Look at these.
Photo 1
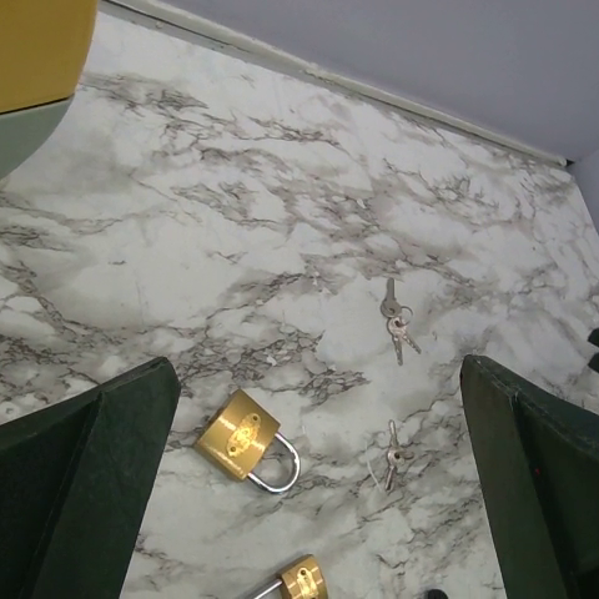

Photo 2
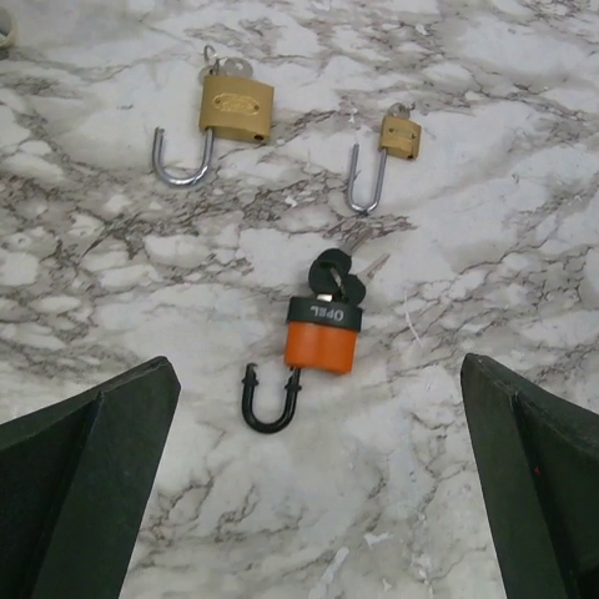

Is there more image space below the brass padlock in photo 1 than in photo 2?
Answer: no
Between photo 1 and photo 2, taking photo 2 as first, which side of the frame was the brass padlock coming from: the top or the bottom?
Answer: the top
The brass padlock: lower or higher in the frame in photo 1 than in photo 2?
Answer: lower
